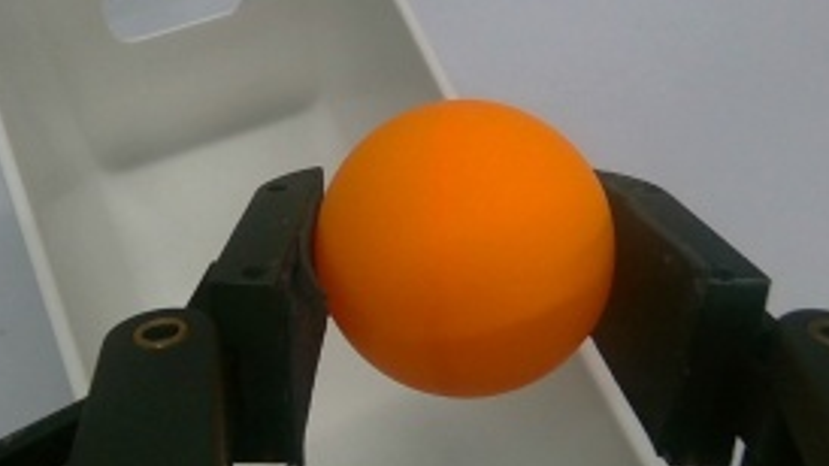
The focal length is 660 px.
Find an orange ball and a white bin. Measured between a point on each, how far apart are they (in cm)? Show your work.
Orange ball: pixel (464, 231), depth ~ 8.3 cm
White bin: pixel (192, 40), depth ~ 20.3 cm
Gap in the image plane ~ 8.9 cm
Depth gap = 20.3 - 8.3 = 12.0 cm
Distance = sqrt(gap in the image plane**2 + depth gap**2) = sqrt(8.9**2 + 12.0**2) = 14.9 cm
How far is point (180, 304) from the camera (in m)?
0.222
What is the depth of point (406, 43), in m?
0.161
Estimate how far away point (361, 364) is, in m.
0.222
